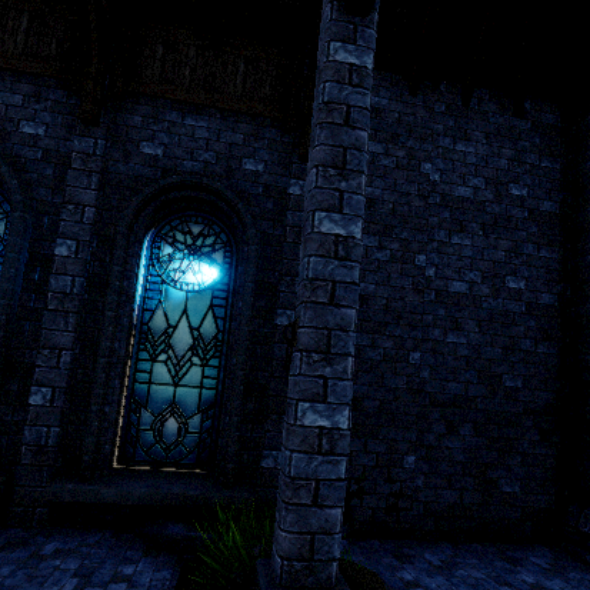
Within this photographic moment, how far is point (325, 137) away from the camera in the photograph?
4.02 meters

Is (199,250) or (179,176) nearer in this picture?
(179,176)

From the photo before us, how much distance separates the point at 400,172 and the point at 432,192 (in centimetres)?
59

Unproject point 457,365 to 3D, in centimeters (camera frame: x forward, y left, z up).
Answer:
(678, -247, -107)

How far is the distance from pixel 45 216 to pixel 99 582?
4.53 meters

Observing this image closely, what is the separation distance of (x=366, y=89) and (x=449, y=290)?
12.3ft

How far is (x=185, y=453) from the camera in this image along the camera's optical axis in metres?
6.35

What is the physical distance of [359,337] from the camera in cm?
662

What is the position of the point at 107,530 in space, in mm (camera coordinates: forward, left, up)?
(5638, 2344, -2972)

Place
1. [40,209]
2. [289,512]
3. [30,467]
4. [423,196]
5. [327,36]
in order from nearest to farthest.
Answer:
[289,512], [327,36], [30,467], [40,209], [423,196]

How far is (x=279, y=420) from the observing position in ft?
20.3

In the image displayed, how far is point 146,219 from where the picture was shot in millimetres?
6446

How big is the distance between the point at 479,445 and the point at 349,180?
473cm

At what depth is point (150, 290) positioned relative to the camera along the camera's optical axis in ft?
22.0

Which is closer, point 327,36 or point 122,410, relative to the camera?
point 327,36

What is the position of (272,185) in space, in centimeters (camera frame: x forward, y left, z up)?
(685, 32, 160)

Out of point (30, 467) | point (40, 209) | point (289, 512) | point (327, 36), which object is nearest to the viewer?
point (289, 512)

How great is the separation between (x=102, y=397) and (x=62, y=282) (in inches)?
63.6

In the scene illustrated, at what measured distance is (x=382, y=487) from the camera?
628 cm

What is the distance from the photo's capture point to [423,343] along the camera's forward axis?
6.76m

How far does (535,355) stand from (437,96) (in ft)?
14.5

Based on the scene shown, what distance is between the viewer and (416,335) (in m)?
6.77

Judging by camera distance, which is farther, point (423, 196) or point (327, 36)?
point (423, 196)
